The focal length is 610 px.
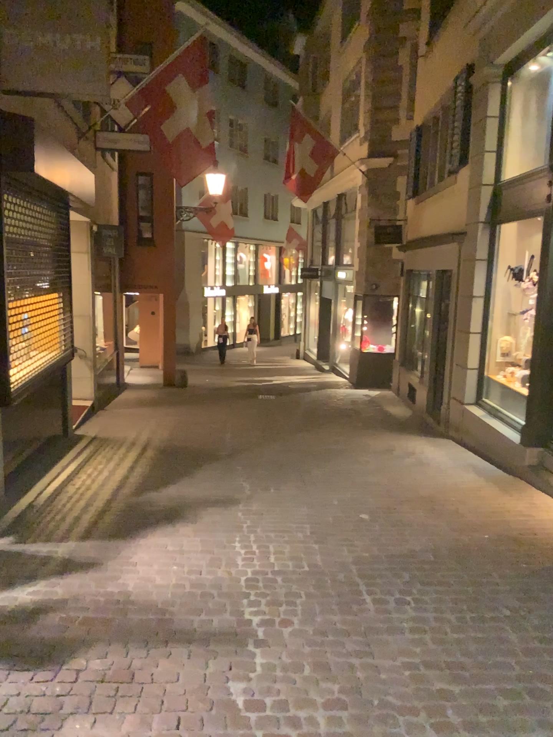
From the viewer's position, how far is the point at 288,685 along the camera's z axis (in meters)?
2.64

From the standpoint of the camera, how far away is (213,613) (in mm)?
3236

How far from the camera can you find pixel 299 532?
4.50m

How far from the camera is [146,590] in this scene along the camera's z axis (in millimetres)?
3465

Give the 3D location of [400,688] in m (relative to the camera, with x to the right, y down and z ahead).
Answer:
(0.54, 1.41, 2.64)

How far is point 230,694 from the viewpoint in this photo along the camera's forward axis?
8.41 ft

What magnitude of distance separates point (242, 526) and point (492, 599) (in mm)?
1840

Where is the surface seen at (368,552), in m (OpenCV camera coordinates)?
(0.63, 1.31, 4.16)

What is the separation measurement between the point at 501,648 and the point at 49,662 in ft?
6.98

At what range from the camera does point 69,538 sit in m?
4.22

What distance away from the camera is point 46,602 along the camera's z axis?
3289 mm

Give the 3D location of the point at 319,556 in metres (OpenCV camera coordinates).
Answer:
(0.30, 1.30, 4.09)

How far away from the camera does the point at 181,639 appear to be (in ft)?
9.72

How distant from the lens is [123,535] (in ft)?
14.1
